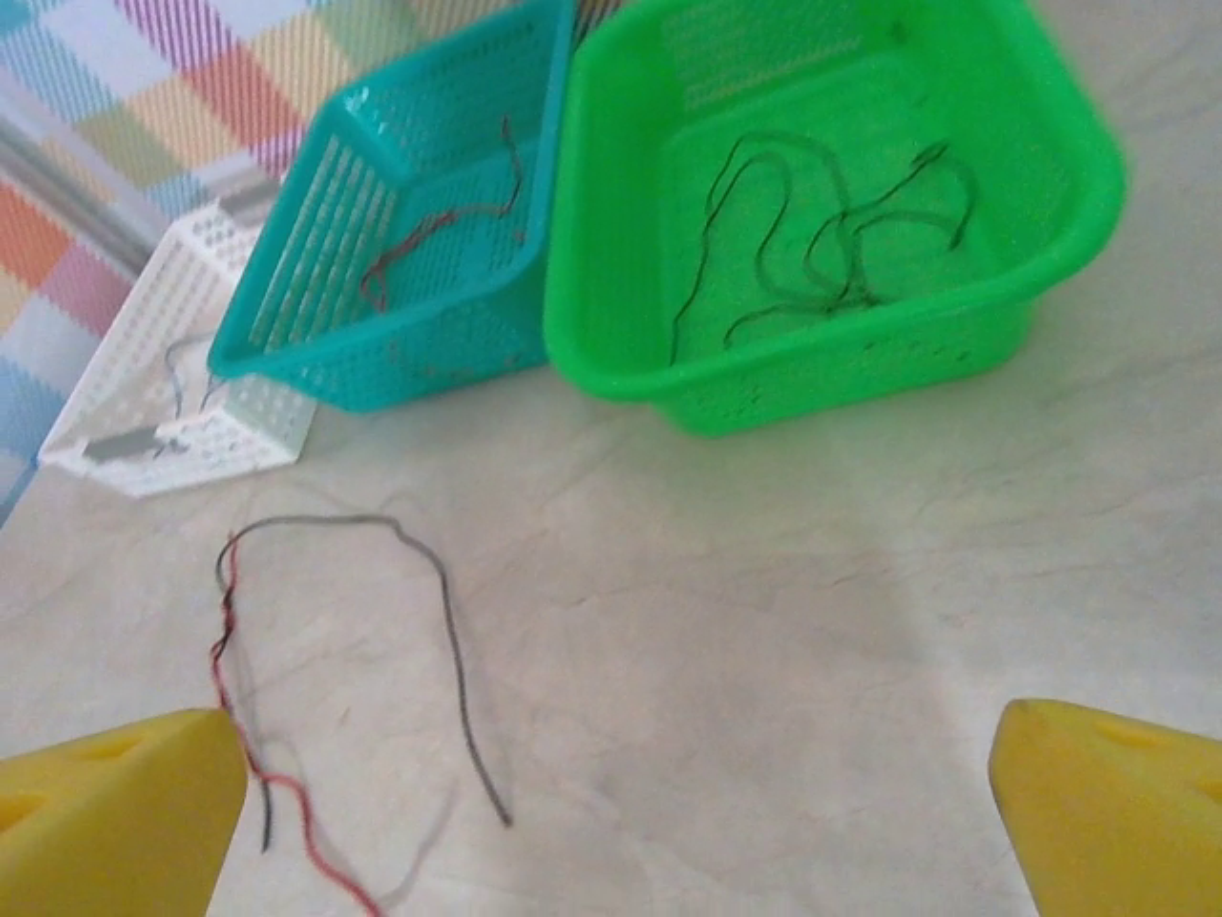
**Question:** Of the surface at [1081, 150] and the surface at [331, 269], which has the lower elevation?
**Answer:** The surface at [331, 269].

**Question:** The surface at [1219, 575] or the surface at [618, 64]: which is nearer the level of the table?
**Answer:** The surface at [1219, 575].

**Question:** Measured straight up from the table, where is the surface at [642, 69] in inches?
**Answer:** 2.3 inches.

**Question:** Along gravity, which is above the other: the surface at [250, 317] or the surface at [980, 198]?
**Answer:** The surface at [250, 317].

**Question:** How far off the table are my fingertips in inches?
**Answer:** 10.1 inches.

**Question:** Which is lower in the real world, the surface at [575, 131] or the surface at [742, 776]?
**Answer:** The surface at [742, 776].

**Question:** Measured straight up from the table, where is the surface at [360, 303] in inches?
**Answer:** 0.7 inches.

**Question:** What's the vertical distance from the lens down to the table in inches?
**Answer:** 13.6 inches.

